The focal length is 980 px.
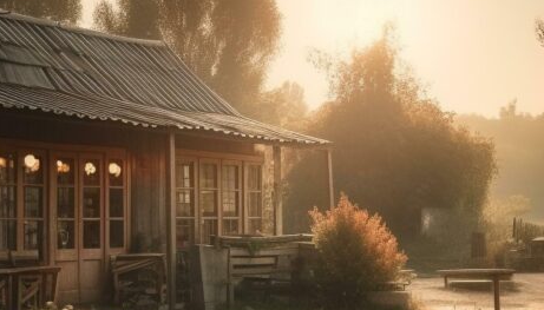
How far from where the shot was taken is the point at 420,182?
3547 cm

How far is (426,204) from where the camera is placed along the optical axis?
3539cm

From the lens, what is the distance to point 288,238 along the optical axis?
1757 centimetres

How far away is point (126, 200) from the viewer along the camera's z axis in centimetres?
1705

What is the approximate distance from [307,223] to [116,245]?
2036cm

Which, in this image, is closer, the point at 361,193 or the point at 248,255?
the point at 248,255

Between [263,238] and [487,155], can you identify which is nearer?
[263,238]

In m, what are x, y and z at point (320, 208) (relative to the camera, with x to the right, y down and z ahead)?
(1.80, 2.00, 36.61)

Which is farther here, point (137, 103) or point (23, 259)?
point (137, 103)

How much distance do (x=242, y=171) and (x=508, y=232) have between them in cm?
2069

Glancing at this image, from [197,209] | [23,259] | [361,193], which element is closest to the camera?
[23,259]

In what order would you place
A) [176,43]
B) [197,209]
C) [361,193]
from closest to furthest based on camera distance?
[197,209] → [361,193] → [176,43]

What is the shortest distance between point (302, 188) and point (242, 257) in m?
19.9

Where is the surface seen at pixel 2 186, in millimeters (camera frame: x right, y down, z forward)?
(-4149, 490, 14938)

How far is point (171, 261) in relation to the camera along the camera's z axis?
15.5 meters

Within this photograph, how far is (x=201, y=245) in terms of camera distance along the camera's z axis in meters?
15.8

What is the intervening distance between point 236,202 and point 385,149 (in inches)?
676

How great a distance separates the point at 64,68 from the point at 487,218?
2379 cm

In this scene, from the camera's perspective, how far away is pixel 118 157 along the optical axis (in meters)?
17.0

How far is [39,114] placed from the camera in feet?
45.0

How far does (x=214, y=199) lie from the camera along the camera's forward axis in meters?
19.2

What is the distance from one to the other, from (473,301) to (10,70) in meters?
10.6

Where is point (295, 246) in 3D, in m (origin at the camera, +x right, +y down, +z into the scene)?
(0.42, 1.67, 17.63)
